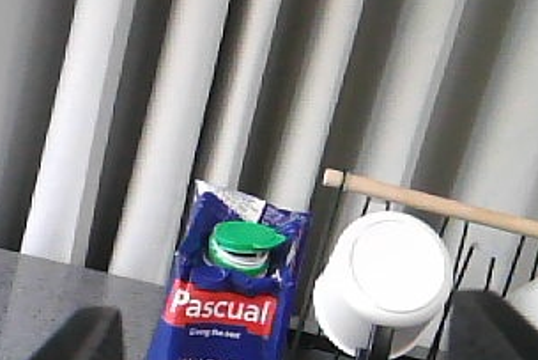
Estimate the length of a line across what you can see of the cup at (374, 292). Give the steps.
Real size ≈ 11.4 cm
Opposite edges: (330, 339), (433, 231)
Apparent size = √((433 - 330)² + (339 - 231)²) = 149 px
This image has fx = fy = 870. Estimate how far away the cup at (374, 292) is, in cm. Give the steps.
Distance from the camera = focal length × real size / apparent size = 870 × 11.4 / 149 = 66.6 cm
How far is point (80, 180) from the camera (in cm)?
80.1
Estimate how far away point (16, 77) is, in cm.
79.8
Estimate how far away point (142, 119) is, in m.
0.835
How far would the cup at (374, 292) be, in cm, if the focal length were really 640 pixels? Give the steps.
Distance from the camera = focal length × real size / apparent size = 640 × 11.4 / 149 = 49.0 cm
